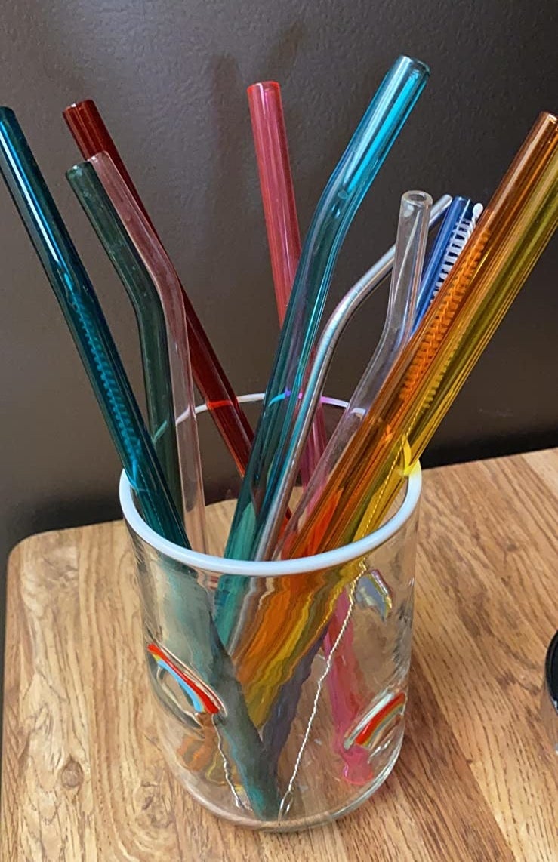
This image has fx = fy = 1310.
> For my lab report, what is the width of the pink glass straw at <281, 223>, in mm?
8 millimetres.
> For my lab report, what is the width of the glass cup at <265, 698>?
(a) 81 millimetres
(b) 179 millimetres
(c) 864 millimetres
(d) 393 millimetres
(a)
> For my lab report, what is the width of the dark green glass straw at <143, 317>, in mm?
7 millimetres.
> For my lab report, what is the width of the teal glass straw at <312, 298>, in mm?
9 millimetres.
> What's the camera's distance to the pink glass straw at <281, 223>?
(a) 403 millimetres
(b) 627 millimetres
(a)
